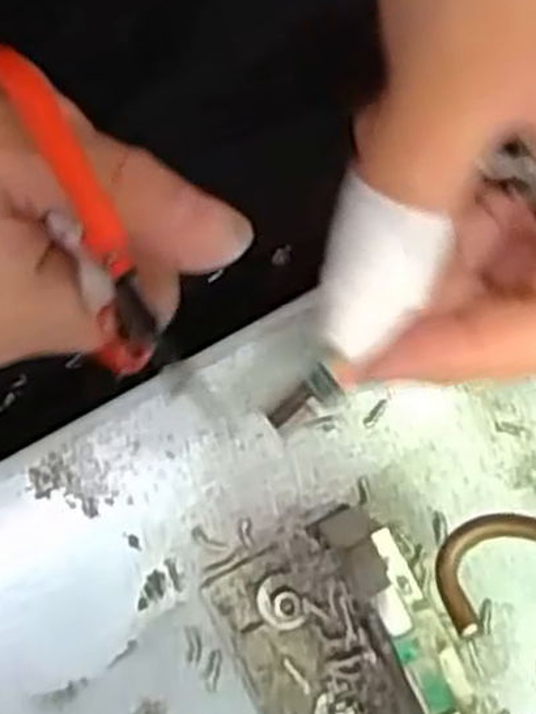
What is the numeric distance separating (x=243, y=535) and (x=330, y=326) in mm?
75

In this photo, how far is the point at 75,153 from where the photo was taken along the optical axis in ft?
0.603

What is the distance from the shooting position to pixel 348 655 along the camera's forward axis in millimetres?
237

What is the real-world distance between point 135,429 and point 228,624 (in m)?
0.049

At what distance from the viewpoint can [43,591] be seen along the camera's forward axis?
23.4 centimetres

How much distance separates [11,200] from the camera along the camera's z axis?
0.197 m

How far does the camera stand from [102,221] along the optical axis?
184 millimetres

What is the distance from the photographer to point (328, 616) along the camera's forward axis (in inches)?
9.31

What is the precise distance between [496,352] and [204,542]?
90mm

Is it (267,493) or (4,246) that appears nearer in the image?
(4,246)

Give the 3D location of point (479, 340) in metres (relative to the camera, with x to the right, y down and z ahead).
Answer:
(0.038, -0.003, 0.184)

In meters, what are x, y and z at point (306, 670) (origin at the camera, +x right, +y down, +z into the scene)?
(0.008, 0.070, 0.237)

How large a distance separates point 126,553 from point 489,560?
0.085m

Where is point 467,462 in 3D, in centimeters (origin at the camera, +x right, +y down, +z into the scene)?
(4.7, 2.4, 24.5)

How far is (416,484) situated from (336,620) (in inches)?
1.43

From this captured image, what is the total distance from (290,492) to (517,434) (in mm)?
56

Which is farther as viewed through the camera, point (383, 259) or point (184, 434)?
point (184, 434)

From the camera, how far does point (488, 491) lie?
0.246 meters

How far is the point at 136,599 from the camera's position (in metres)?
0.236

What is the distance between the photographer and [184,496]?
0.238 m

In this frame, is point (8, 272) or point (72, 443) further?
point (72, 443)
